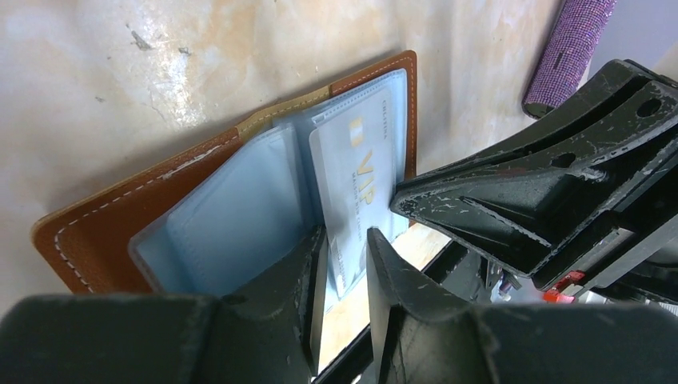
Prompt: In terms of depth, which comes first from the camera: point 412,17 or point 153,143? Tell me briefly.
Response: In the depth comparison of point 412,17 and point 153,143, the closer one is point 153,143.

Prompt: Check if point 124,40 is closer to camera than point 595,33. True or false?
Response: True

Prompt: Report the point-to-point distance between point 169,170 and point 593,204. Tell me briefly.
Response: The estimated distance from point 593,204 to point 169,170 is 16.7 centimeters.

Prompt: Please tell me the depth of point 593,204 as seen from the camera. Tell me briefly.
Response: The estimated depth of point 593,204 from the camera is 14.8 centimeters.

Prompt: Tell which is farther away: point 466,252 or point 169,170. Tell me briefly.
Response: Checking point 466,252 against point 169,170, the farther from the camera turns out to be point 466,252.

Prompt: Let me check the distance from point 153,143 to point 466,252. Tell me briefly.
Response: Straight-line distance, point 153,143 to point 466,252: 28.4 centimeters.

